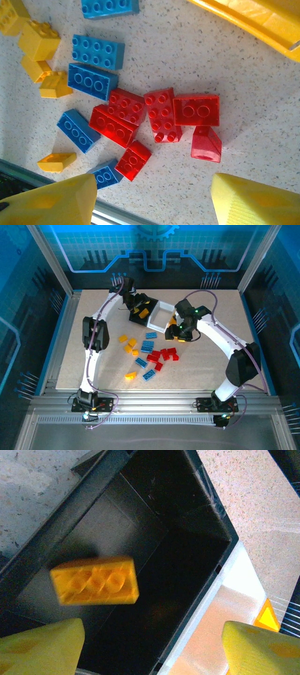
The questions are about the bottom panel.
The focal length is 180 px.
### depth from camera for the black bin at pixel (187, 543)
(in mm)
178 millimeters

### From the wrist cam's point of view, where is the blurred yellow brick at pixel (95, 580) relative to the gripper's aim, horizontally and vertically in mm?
41 millimeters to the left, then 2 millimeters up

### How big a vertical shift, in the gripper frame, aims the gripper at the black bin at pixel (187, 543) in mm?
8 millimeters up

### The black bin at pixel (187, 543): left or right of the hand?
right

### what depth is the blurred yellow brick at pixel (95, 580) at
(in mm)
130 millimeters

